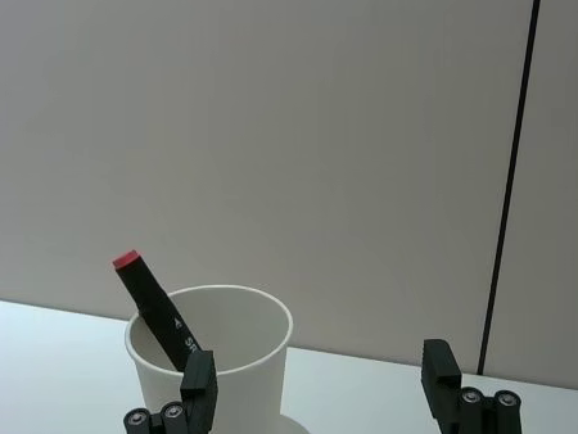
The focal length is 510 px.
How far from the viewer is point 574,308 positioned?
1.210 feet

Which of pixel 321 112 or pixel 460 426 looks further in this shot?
pixel 321 112

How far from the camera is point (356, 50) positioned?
0.346 meters

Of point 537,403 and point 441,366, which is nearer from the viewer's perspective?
point 441,366

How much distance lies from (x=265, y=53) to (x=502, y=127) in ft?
0.572

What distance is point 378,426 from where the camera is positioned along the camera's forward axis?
355 mm

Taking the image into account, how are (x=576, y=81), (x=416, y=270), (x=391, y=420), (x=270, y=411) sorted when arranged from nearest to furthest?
(x=270, y=411) < (x=576, y=81) < (x=391, y=420) < (x=416, y=270)

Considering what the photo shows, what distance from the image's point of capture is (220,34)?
369 mm

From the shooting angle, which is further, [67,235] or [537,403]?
[67,235]

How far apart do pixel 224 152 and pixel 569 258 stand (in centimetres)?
27.1

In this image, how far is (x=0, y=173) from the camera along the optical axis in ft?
1.560

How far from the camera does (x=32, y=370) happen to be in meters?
0.425

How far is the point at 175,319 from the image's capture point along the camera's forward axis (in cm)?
28.9

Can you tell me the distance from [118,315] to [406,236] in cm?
28.9

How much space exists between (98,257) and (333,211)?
0.233 meters

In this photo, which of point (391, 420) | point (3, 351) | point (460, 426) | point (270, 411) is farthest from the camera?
point (3, 351)

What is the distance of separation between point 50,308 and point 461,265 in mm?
394

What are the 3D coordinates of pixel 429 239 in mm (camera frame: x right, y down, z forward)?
(107, 17, 382)

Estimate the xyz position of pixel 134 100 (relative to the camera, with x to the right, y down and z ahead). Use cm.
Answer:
(-12.4, -9.4, 40.9)

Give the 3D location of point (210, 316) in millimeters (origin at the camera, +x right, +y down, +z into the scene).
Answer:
(-49, 62, 319)

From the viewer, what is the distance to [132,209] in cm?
44.9

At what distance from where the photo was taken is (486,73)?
0.327 m

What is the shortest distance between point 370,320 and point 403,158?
14.3 cm
